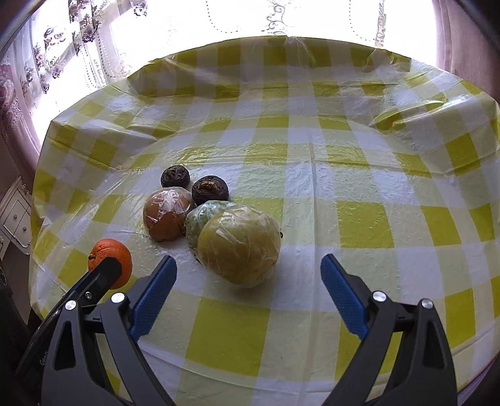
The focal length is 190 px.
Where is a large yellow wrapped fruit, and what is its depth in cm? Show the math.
Position in the image: (239, 247)
Opposite edges: (202, 229), (277, 260)
Apparent span = sqrt((277 - 202)^2 + (260 - 229)^2) = 81 px
True span: about 5.6 cm
Distance from the camera = focal length * true span / apparent span = 190 * 5.6 / 81 = 13.1 cm
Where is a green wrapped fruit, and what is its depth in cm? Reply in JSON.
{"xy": [203, 215], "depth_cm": 15.5}
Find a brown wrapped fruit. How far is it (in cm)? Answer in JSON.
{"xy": [167, 214], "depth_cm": 17.2}
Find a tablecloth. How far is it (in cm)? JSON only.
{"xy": [359, 219], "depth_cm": 16.6}
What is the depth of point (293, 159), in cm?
24.1
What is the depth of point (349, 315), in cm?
7.0
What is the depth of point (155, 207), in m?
0.175
